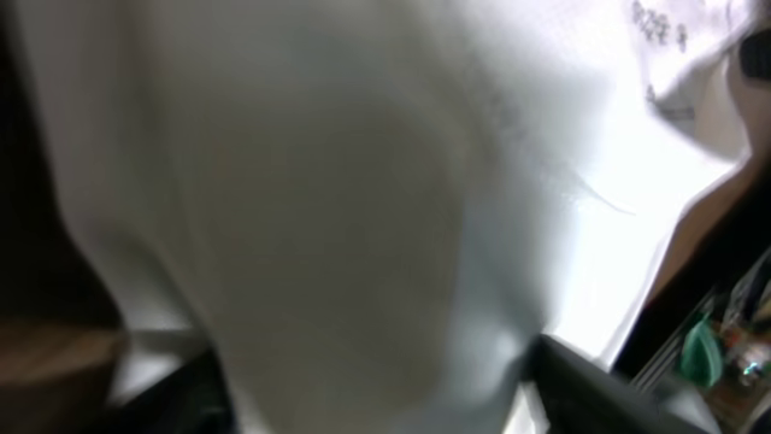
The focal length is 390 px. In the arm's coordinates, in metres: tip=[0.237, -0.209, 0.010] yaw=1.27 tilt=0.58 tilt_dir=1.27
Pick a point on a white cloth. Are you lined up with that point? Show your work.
White cloth: pixel (378, 182)
Where the gripper would land: (360, 326)
Error right in the picture ≈ 0.010 m
Error up in the picture ≈ 0.036 m
Picture right, in the arm's axes = (cos(yaw), sin(yaw)) = (cos(1.27), sin(1.27)) = (0.296, 0.955)
Picture up, in the arm's axes = (-sin(yaw), cos(yaw)) = (-0.955, 0.296)
Move = error right · picture right + error up · picture up = 0.010 · (0.296, 0.955) + 0.036 · (-0.955, 0.296) = (-0.031, 0.020) m
New position = tip + move = (0.237, -0.209) + (-0.031, 0.020) = (0.206, -0.189) m
Distance to move = √((-0.031)² + 0.020²) = 0.037 m
Lined up (within 0.02 m)? 0.037 ≥ 0.02, so no
